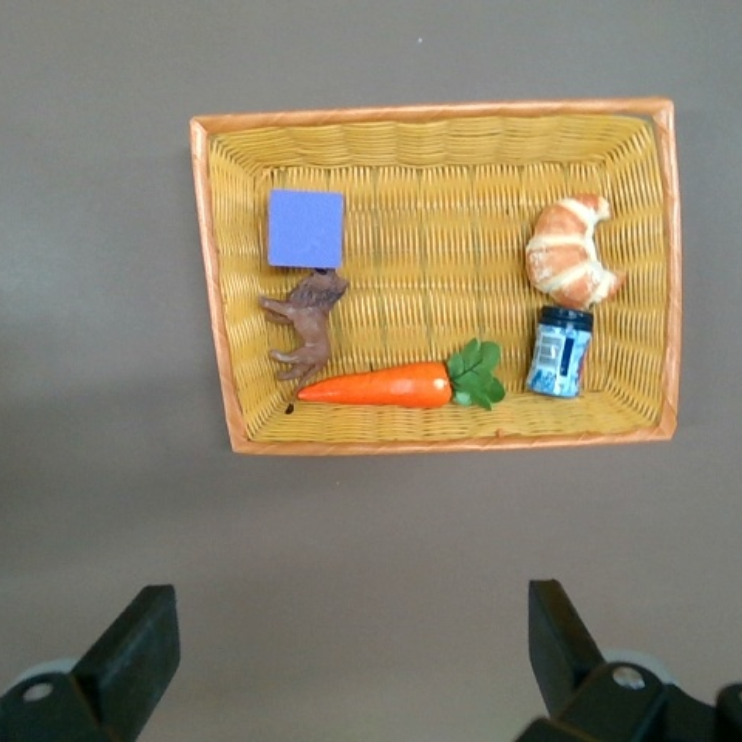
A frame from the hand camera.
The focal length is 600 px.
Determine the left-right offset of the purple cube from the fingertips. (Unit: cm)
6.0 left
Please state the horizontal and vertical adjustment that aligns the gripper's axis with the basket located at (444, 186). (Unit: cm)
6.0 right, 18.5 up
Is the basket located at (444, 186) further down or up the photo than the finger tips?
up
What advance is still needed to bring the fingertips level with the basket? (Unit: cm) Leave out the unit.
40.4
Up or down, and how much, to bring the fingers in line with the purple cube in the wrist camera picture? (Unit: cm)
14.8 up
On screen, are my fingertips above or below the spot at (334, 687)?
above
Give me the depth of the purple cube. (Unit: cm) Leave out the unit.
48.5
